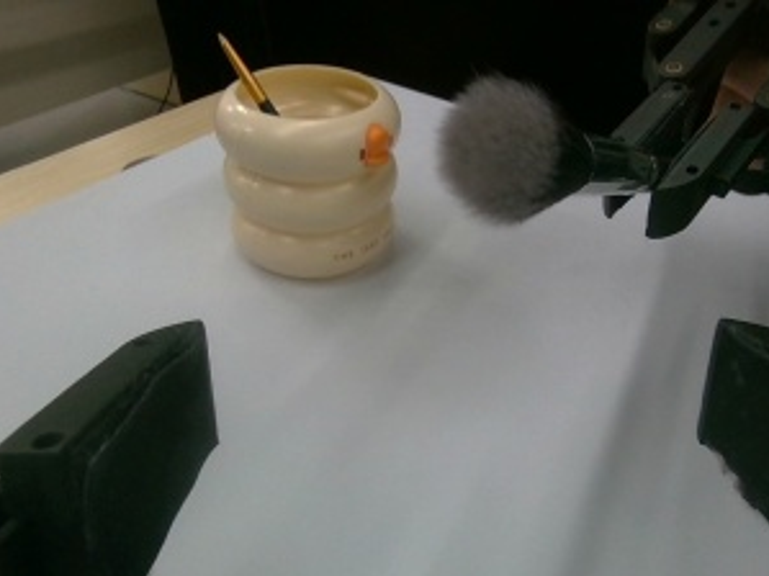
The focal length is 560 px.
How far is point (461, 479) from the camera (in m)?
0.243
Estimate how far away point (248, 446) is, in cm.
24.8
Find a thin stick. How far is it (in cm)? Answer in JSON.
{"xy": [248, 78], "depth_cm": 30.6}
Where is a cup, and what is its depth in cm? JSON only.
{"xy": [309, 165], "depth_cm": 28.0}
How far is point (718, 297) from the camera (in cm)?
34.8
